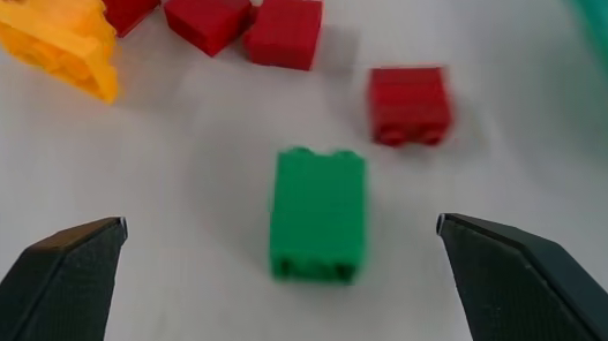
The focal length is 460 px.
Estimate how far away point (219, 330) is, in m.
0.16
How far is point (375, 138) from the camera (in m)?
0.19
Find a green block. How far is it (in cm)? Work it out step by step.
Position in the image: (320, 205)
Edges: (315, 280), (323, 155)
Size in pixels = sqrt((323 - 315)**2 + (280 - 155)**2) = 125 px
True size ~ 4.3 cm
Distance = focal length * true size / size in pixels = 460 * 4.3 / 125 = 15.8 cm
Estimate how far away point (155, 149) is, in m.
0.19
